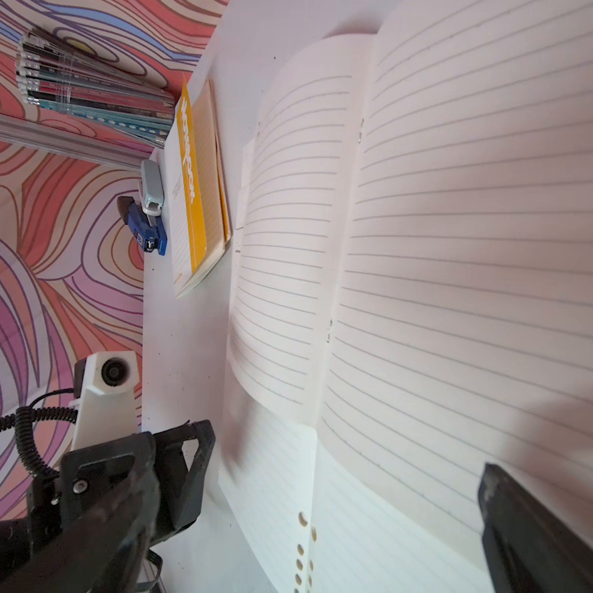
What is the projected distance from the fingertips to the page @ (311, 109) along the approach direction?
18.0 cm
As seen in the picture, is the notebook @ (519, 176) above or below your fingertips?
above
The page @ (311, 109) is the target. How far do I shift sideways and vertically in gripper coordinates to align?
left: 0.8 cm / up: 9.2 cm
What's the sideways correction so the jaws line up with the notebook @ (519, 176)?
right: 6.7 cm
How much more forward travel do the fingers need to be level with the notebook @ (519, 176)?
5.7 cm
